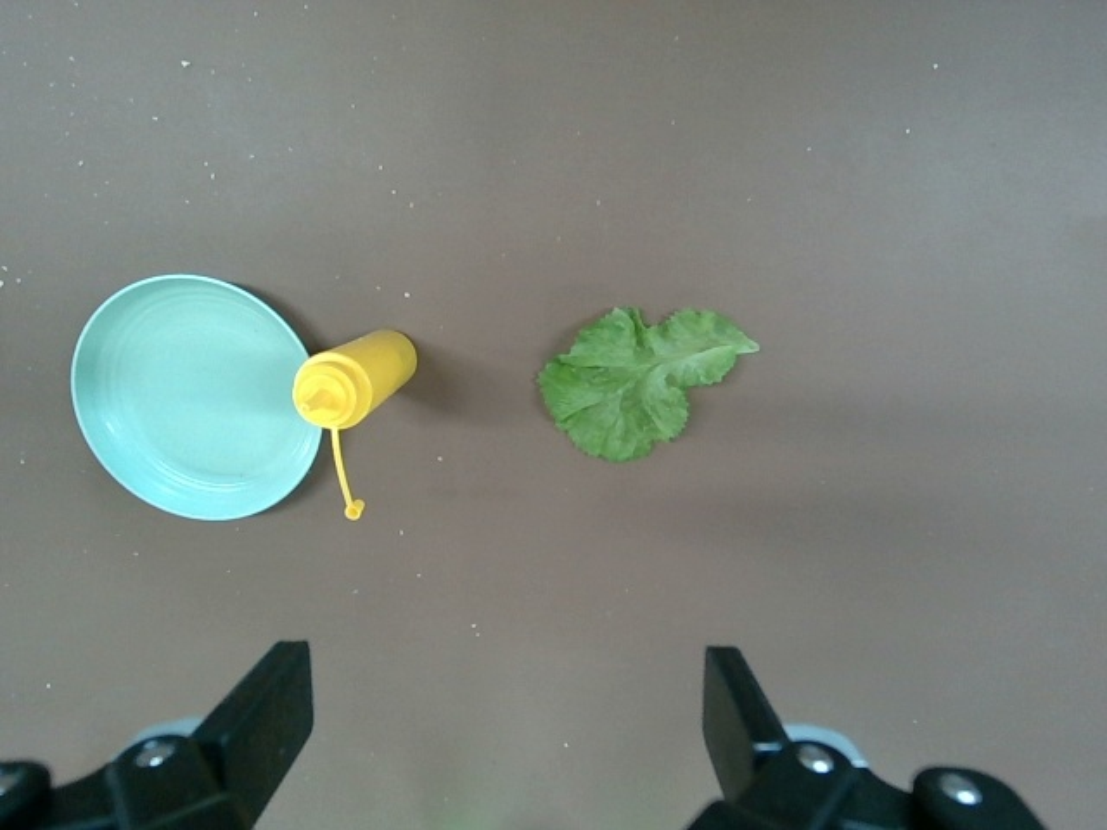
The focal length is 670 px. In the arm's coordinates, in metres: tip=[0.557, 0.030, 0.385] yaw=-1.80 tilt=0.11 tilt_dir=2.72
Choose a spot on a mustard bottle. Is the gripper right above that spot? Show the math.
Mustard bottle: pixel (355, 381)
Going straight down, the gripper lands at: (549, 387)
Gap right in the picture ≈ -0.111 m
Gap up in the picture ≈ 0.030 m
Picture right, in the arm's axes = (cos(yaw), sin(yaw)) = (cos(-1.80), sin(-1.80)) = (-0.227, -0.974)
Picture up, in the arm's axes = (-sin(yaw), cos(yaw)) = (0.974, -0.227)
Move = gap right × picture right + gap up × picture up = -0.111 × (-0.227, -0.974) + 0.030 × (0.974, -0.227) = (0.054, 0.101) m
Goal = tip + move = (0.557, 0.030) + (0.054, 0.101) = (0.611, 0.131) m
Length of the move = √(0.054² + 0.101²) = 0.115 m
Lined up (within 0.02 m)? 0.115 ≥ 0.02, so no
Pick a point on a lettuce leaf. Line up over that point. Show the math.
Lettuce leaf: pixel (637, 377)
Going straight down, the gripper lands at: (549, 387)
Gap right in the picture ≈ 0.069 m
Gap up in the picture ≈ 0.007 m
Picture right, in the arm's axes = (cos(yaw), sin(yaw)) = (cos(-1.80), sin(-1.80)) = (-0.227, -0.974)
Picture up, in the arm's axes = (-sin(yaw), cos(yaw)) = (0.974, -0.227)
Move = gap right × picture right + gap up × picture up = 0.069 × (-0.227, -0.974) + 0.007 × (0.974, -0.227) = (-0.009, -0.069) m
Goal = tip + move = (0.557, 0.030) + (-0.009, -0.069) = (0.548, -0.039) m
Length of the move = √((-0.009)² + (-0.069)²) = 0.070 m
Lined up to begin with (within 0.02 m)? 0.070 ≥ 0.02, so no
